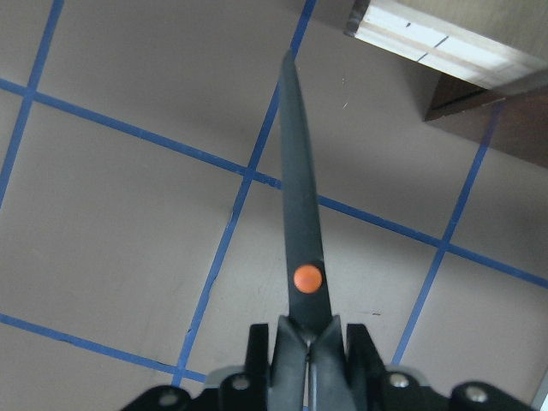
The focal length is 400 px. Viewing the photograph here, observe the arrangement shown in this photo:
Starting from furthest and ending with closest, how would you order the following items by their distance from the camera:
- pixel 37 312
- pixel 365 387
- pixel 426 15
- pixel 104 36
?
pixel 37 312 → pixel 104 36 → pixel 426 15 → pixel 365 387

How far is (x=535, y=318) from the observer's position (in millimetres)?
478

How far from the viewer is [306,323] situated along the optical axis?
144 mm

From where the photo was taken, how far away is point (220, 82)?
421 millimetres

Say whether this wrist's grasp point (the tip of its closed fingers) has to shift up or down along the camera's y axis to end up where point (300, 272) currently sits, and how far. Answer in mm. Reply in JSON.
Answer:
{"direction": "up", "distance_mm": 34}

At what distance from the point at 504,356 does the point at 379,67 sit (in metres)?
0.38

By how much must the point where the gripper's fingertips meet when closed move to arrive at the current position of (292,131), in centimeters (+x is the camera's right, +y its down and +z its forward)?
(-0.6, -8.8, 0.0)

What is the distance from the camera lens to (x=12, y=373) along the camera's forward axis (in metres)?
0.44

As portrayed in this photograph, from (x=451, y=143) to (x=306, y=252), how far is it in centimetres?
36.3

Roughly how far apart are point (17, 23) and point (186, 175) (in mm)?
228

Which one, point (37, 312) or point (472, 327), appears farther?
point (472, 327)

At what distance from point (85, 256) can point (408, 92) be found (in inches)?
15.62

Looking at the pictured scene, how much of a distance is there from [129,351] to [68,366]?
0.230 feet

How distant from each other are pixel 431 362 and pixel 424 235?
15.7 centimetres

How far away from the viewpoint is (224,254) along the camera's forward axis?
443mm

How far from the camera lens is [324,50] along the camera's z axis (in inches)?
16.70

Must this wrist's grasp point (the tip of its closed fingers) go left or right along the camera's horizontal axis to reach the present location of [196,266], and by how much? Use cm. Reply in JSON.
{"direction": "left", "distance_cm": 10.3}

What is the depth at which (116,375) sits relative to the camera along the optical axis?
45.1 centimetres

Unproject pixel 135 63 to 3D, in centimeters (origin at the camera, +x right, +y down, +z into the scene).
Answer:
(-14.8, -14.7, 41.3)

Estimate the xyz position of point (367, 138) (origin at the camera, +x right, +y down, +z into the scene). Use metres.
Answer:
(0.100, -0.074, 0.439)

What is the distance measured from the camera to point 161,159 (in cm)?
42.6

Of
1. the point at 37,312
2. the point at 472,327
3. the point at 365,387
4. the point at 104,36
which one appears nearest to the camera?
the point at 365,387

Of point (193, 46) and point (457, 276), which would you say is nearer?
point (193, 46)

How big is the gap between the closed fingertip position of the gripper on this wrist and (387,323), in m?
0.34

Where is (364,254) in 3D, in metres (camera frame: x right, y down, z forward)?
(0.099, 0.057, 0.454)

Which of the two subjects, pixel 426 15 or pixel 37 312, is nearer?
pixel 426 15

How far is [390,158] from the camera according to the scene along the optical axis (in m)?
0.44
